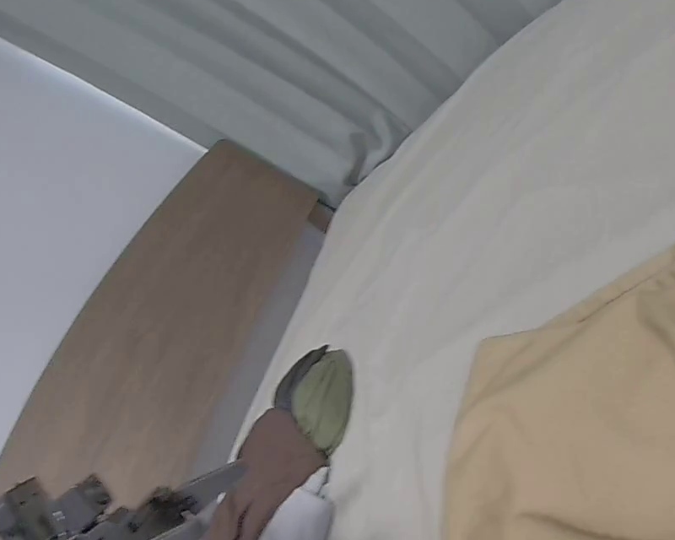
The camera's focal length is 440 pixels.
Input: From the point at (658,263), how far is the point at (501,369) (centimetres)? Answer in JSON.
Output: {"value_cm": 12}
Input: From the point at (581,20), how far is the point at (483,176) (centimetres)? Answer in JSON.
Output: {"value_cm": 40}
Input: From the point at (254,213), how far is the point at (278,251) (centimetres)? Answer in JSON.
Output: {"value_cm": 15}
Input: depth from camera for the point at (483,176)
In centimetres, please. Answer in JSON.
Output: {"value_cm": 59}
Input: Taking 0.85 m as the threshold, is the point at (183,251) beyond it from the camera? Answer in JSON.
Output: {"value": true}
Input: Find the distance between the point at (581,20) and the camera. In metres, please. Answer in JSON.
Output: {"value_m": 0.68}
